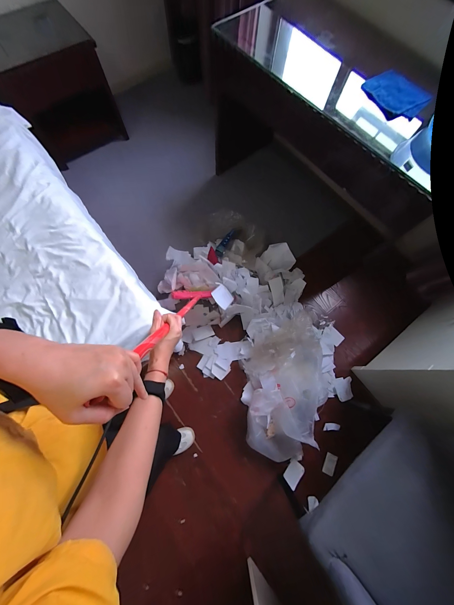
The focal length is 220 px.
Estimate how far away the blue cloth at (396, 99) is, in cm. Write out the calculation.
Endpoints: (373, 76), (410, 121)
Real size ≈ 21.4 cm
Size in pixels = sqrt((410 - 373)^2 + (121 - 76)^2) = 58 px
Distance from the camera = focal length * real size / size in pixels = 220 * 21.4 / 58 = 81.2 cm
